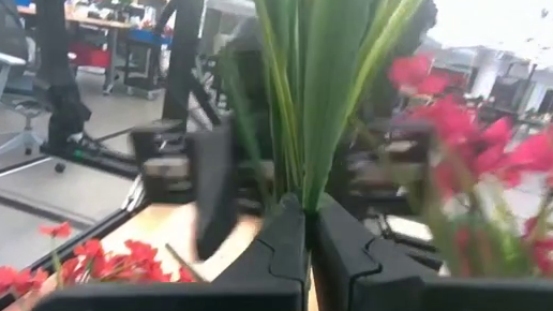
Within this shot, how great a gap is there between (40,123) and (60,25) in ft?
7.518

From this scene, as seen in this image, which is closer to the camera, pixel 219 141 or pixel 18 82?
pixel 219 141

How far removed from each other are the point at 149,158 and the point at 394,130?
0.150 m

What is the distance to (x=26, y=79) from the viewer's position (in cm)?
219.2

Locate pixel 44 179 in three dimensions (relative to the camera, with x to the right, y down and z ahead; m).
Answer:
(-1.452, 0.151, 2.142)

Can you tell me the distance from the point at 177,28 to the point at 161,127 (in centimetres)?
41.8

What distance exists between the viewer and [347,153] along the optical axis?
0.188 metres

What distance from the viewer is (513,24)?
151.25 inches

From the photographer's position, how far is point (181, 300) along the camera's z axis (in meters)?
0.033

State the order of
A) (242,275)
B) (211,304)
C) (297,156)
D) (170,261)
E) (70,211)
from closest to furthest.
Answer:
(211,304) → (242,275) → (297,156) → (170,261) → (70,211)

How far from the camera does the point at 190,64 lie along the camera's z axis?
60.1 cm

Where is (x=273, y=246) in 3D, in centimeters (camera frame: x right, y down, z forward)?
(-0.1, 1.8, 7.1)

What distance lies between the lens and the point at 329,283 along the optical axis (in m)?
0.076

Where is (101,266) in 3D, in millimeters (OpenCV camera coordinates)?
(-196, 124, 385)

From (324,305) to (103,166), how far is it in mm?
702

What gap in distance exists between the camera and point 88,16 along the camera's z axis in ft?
12.362

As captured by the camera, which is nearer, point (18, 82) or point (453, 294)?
point (453, 294)

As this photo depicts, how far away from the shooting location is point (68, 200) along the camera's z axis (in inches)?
78.11

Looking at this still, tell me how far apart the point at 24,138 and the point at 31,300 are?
253.2 centimetres

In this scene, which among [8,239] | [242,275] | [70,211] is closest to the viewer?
[242,275]

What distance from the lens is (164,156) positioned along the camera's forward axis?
22.4 cm

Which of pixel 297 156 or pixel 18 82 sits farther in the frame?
pixel 18 82

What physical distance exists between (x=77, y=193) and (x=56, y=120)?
1.620m
